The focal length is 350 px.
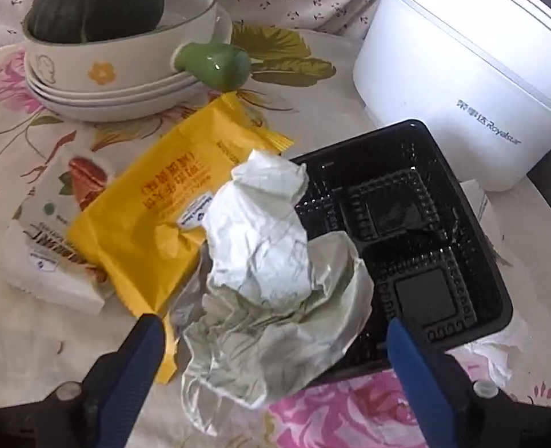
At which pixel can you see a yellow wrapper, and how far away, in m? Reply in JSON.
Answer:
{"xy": [171, 207], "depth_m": 0.175}

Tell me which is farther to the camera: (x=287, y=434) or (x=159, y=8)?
(x=159, y=8)

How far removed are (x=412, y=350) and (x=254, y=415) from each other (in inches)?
3.81

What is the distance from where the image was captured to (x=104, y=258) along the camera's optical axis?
15.1cm

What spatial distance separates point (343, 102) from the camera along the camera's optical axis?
12.26 inches

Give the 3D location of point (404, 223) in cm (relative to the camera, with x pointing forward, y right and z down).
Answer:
(17.0, 6.5, -0.1)

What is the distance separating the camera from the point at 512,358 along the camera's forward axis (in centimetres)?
19.7

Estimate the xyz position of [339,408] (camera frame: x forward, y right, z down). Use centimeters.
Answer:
(15.8, 3.3, 9.3)

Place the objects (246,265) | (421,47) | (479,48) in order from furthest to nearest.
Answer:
(421,47), (479,48), (246,265)

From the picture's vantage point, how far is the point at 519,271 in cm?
24.9

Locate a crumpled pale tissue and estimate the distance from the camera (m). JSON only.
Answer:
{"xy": [273, 320], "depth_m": 0.115}

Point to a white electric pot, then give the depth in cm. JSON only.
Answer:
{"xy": [479, 80], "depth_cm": 20.5}

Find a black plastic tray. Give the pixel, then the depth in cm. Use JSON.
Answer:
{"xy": [411, 235], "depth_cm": 16.6}

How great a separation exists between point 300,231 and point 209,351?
2.12 inches

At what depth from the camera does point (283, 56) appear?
1.102 ft

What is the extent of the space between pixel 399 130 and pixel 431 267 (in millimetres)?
71

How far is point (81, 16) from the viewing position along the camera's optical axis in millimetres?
165

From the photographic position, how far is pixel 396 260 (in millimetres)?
167

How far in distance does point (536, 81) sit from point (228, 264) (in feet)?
0.79

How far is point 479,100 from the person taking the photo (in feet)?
0.70

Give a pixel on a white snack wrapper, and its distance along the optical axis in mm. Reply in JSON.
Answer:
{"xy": [53, 241], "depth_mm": 162}

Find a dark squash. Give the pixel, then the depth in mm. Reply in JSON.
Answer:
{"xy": [96, 6], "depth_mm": 167}

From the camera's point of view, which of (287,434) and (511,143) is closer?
(287,434)
